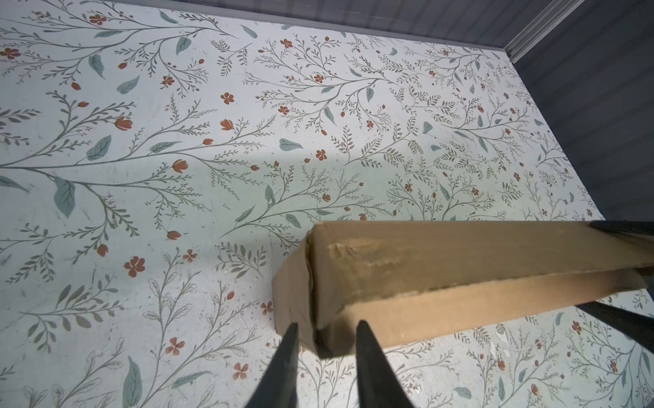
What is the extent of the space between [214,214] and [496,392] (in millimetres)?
399

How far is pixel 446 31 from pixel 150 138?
0.65 meters

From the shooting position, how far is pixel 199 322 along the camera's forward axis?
0.715 feet

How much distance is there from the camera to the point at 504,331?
12.66 inches

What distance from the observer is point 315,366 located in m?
0.24

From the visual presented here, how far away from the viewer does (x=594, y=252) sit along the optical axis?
6.38 inches

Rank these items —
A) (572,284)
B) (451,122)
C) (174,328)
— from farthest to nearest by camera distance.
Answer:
(451,122), (174,328), (572,284)

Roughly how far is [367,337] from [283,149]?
0.26m

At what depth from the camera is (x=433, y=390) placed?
26.4cm

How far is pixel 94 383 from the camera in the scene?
0.602 ft

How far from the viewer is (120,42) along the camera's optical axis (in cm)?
28.4

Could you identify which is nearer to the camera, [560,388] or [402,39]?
[560,388]

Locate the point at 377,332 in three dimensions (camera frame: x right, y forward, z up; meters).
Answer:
(0.019, 0.088, -0.046)

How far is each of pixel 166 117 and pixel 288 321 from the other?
0.26 metres

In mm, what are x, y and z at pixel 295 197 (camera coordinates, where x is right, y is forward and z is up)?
(-40, 290, 9)

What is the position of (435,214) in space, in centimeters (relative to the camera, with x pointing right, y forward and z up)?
(16.7, 35.3, -1.4)

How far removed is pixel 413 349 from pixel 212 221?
27.0cm

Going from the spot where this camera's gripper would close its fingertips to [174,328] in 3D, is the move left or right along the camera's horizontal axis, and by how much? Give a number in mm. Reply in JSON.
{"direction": "left", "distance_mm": 140}

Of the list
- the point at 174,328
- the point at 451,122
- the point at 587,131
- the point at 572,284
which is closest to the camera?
the point at 572,284

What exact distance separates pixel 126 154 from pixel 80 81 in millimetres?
98

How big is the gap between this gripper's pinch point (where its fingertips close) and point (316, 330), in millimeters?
6

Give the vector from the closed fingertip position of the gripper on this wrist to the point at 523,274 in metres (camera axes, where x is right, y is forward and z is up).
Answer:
(0.110, 0.034, 0.014)

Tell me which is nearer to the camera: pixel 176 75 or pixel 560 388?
pixel 176 75

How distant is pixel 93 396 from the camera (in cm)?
18.1

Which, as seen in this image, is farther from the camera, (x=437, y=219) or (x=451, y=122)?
(x=451, y=122)

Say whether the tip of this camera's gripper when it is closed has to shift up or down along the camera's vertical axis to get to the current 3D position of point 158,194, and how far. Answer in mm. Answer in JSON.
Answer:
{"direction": "up", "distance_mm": 60}

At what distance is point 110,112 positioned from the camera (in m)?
0.25
